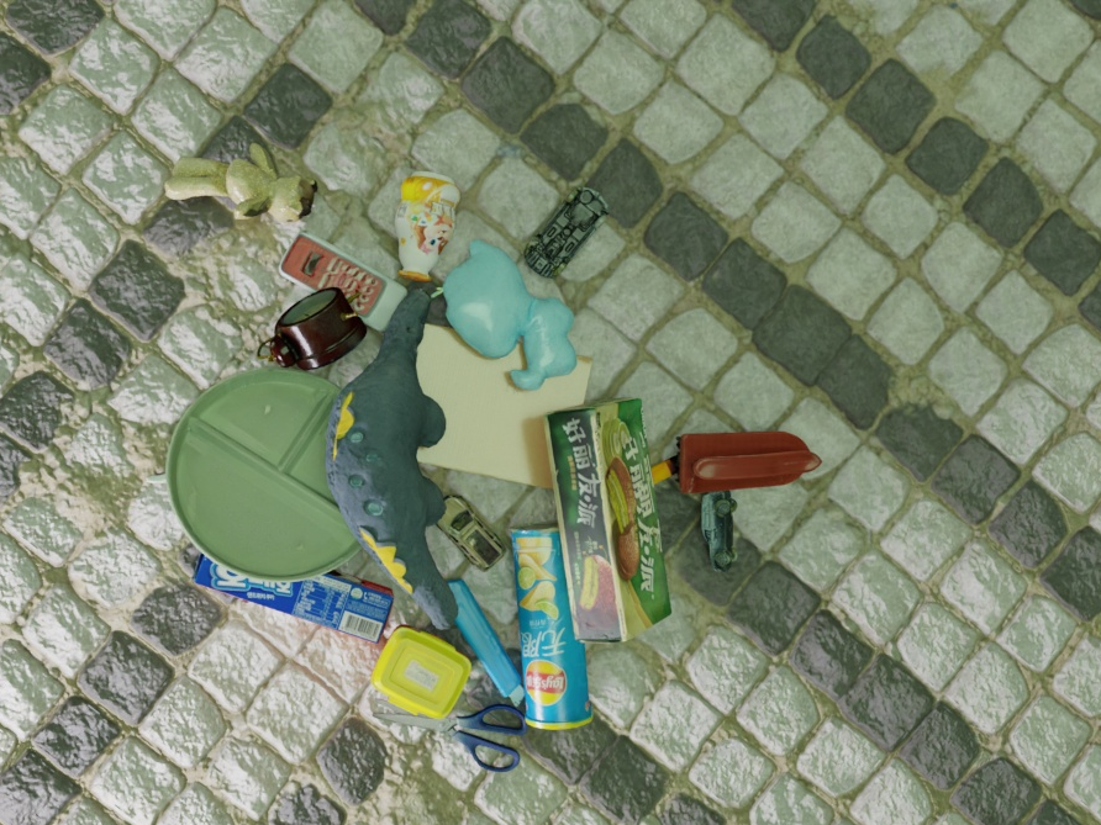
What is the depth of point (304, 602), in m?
1.165
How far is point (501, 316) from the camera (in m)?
1.166
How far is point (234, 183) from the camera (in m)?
1.145
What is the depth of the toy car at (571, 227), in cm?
120.0
